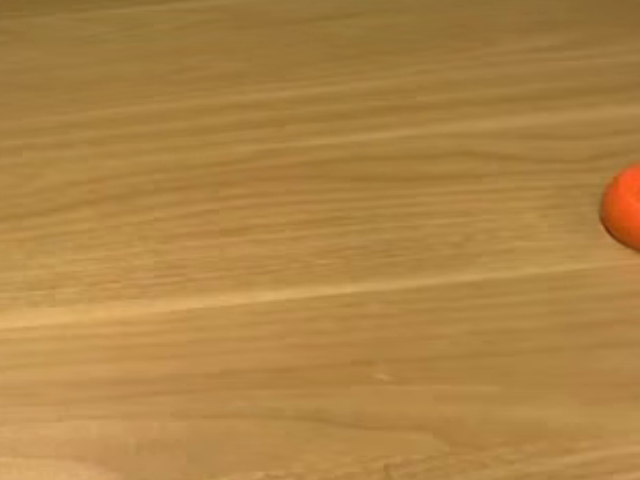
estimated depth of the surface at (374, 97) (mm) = 436
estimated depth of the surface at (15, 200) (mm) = 358
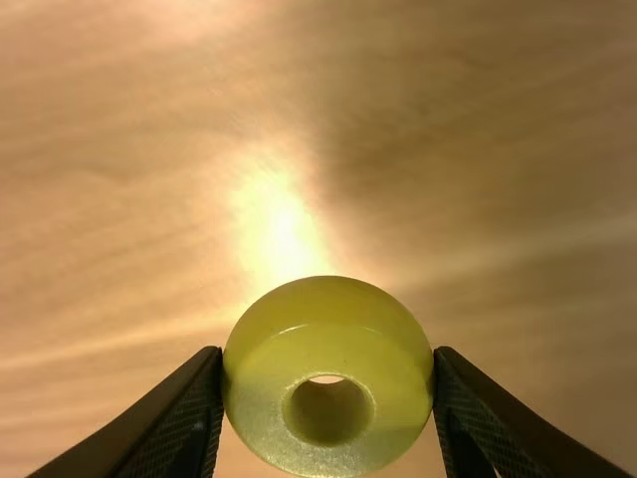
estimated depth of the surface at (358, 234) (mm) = 186
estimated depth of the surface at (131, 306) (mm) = 208
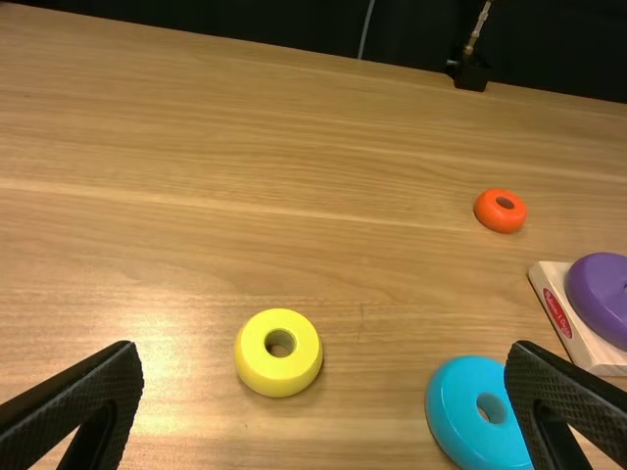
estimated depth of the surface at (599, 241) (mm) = 350
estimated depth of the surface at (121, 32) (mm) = 497
